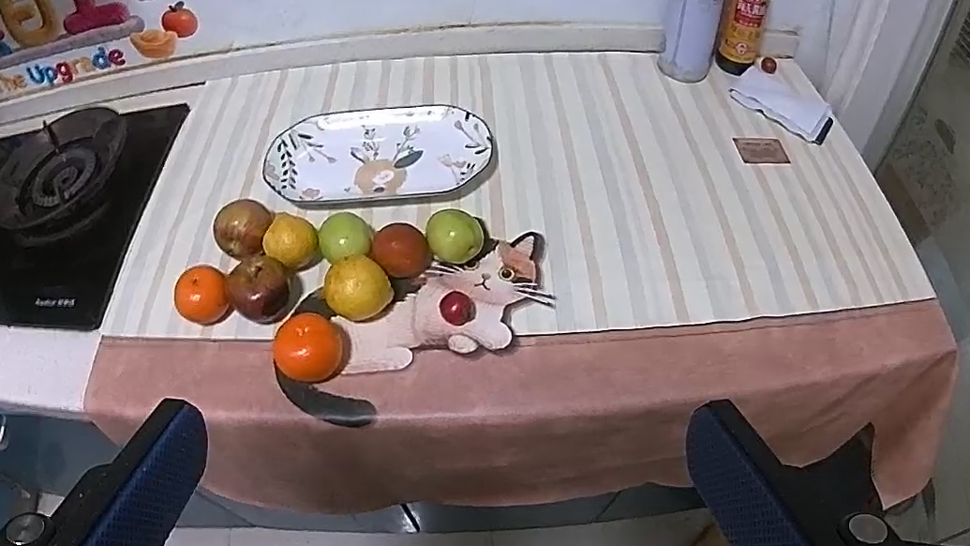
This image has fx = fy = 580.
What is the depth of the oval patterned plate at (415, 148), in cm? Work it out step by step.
True size ≈ 27.9 cm
Opposite edges: (263, 162), (493, 147)
Apparent size = √((493 − 263)² + (162 − 147)²) = 230 px
Depth = focal length × true size ÷ apparent size = 580 × 27.9 ÷ 230 = 70.4 cm
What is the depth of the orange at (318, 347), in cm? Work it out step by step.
True size ≈ 6.6 cm
Opposite edges: (273, 347), (345, 347)
Apparent size = 345 − 273 = 72 px
Depth = focal length × true size ÷ apparent size = 580 × 6.6 ÷ 72 = 53.2 cm
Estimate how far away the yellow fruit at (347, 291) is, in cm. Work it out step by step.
True size ≈ 6.1 cm
Opposite edges: (327, 302), (385, 273)
Apparent size = √((385 − 327)² + (302 − 273)²) = 65 px
Depth = focal length × true size ÷ apparent size = 580 × 6.1 ÷ 65 = 54.4 cm
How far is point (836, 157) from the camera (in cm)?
66.9
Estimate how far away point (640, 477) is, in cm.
59.8
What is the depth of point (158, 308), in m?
0.586
